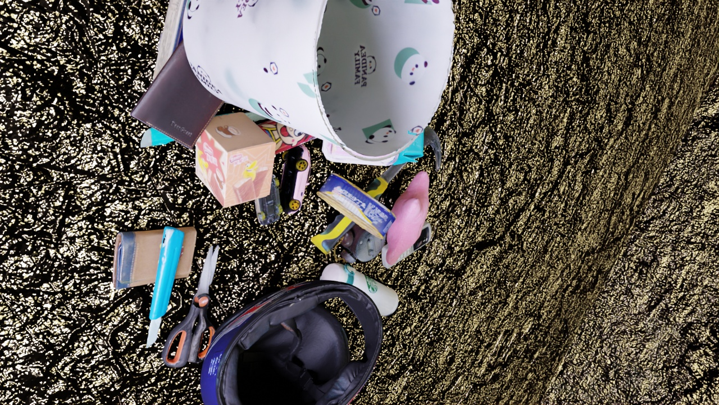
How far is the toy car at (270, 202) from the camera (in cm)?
85.8
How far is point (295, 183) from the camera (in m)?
0.855
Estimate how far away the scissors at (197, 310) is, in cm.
85.3
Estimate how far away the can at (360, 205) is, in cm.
94.6
